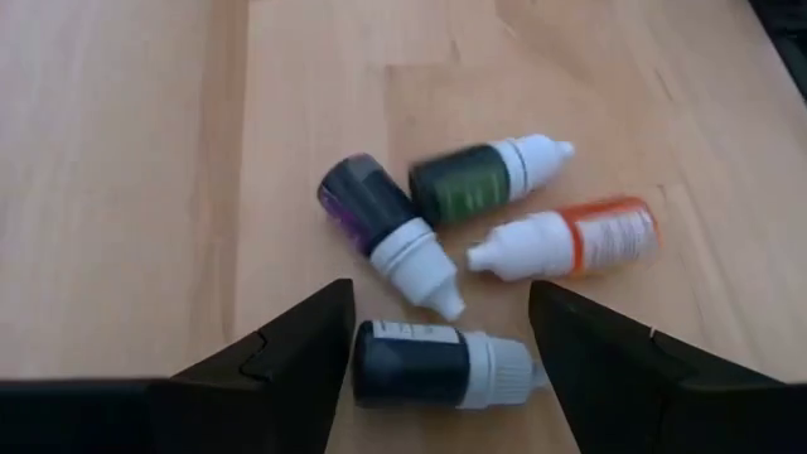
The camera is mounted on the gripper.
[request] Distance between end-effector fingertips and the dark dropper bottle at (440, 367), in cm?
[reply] From the fingertips, the distance to the dark dropper bottle at (440, 367) comes to 2.2 cm.
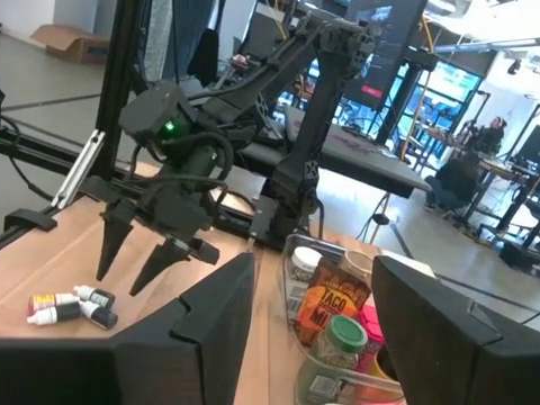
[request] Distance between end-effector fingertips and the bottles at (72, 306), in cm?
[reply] From the fingertips, the distance to the bottles at (72, 306) comes to 39.8 cm.
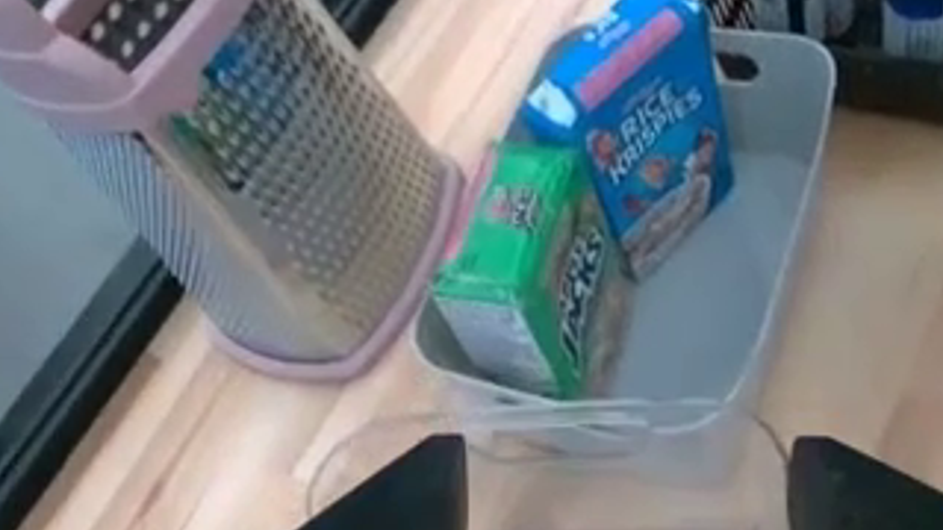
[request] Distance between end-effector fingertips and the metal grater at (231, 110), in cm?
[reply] From the fingertips, the distance to the metal grater at (231, 110) comes to 32.7 cm.
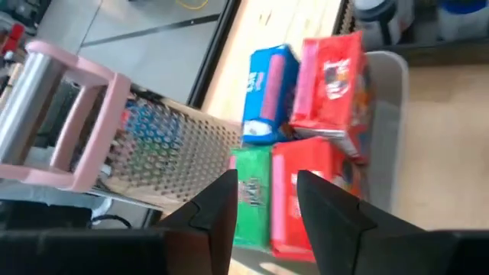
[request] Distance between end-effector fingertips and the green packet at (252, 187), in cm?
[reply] From the fingertips, the distance to the green packet at (252, 187) comes to 6.5 cm.
